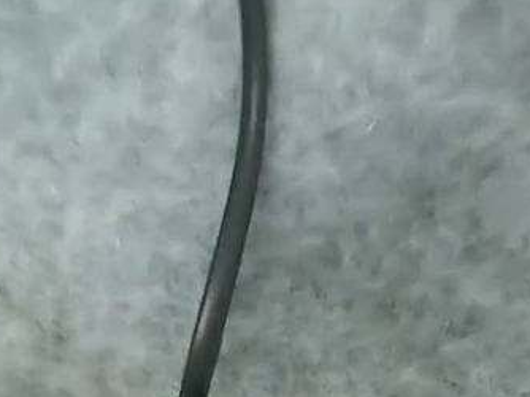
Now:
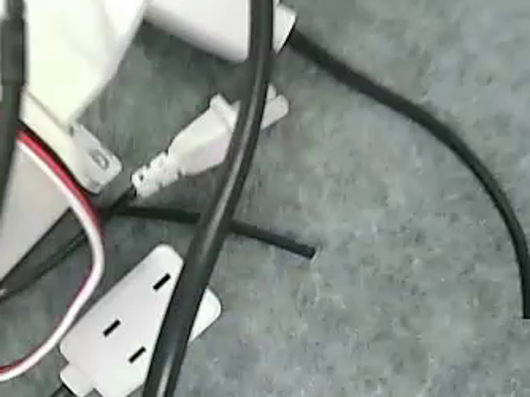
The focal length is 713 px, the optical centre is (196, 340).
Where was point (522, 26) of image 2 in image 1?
[160, 284]
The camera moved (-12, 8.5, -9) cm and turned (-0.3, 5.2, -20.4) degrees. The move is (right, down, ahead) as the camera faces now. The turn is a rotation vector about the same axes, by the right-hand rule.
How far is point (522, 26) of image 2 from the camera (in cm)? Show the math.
Match in image 1: (160, 284)
Lens distortion: small
Corrected for the turn = (160, 284) rotated by (0.3, -5.2, 20.4) degrees = (119, 259)
Parallax in x = 119 − 522 = -403 px
Pixels from centre = 119 − 196 = -77 px
Depth = (focal length × move right − pixels from centre × move ahead) ÷ parallax = (713 × (-12) − (-77) × (-9)) ÷ (-403) = (-8556 − 693) ÷ (-403) = -9249 ÷ (-403) = 23.0 cm
